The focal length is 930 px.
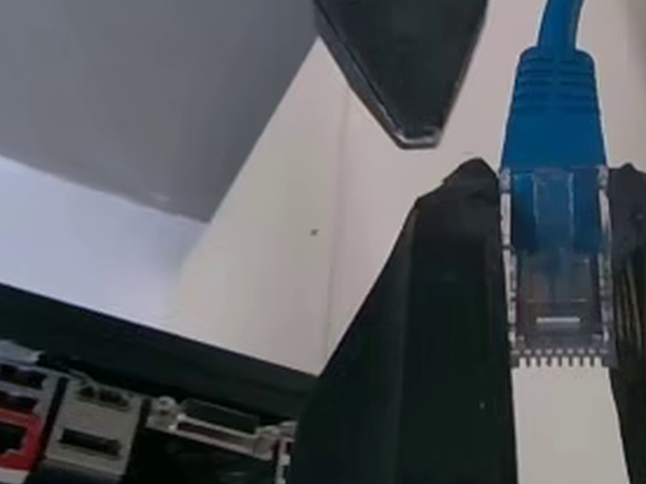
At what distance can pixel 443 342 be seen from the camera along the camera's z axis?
6.9 cm

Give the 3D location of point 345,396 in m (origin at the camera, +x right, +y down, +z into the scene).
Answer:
(0.002, 0.011, 0.069)

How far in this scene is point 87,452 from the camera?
0.259m

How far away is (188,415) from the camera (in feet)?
0.914

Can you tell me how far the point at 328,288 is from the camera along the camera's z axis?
442 millimetres

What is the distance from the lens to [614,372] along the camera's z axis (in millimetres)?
84

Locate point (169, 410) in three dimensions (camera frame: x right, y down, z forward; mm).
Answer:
(-41, 46, 277)

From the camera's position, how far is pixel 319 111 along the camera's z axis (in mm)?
492

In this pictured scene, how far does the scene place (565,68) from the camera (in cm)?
11.4

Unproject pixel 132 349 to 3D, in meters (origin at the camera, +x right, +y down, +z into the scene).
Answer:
(-0.054, 0.030, 0.285)

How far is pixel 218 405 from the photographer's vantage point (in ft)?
0.935

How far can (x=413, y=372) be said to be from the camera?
6.7cm
